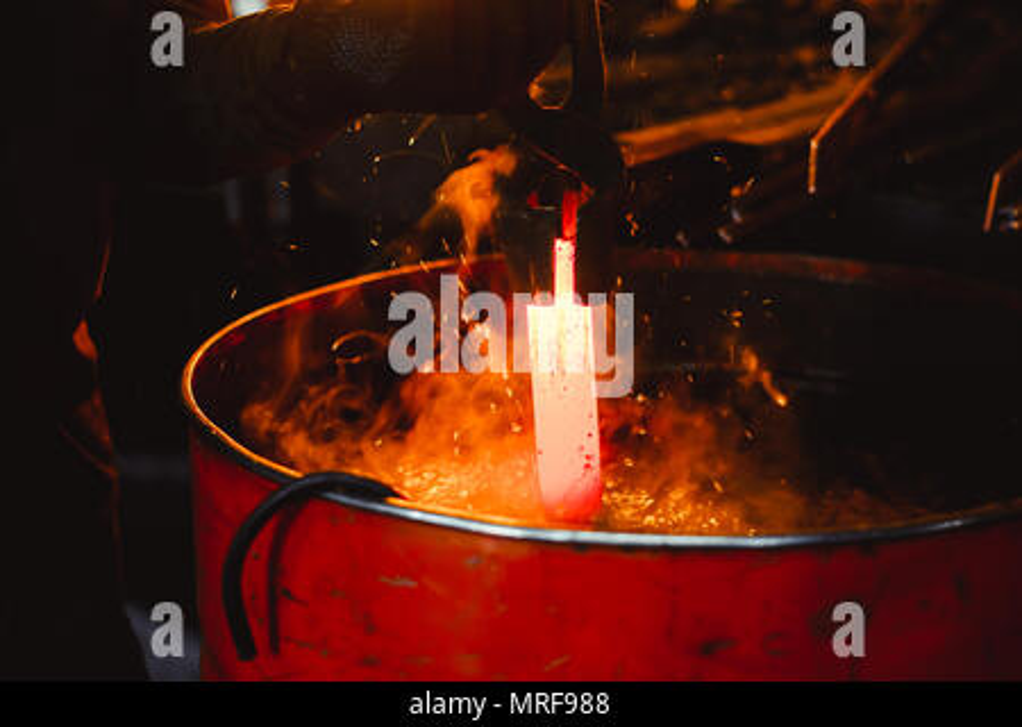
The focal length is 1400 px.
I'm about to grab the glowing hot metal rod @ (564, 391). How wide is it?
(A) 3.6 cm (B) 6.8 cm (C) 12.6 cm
A
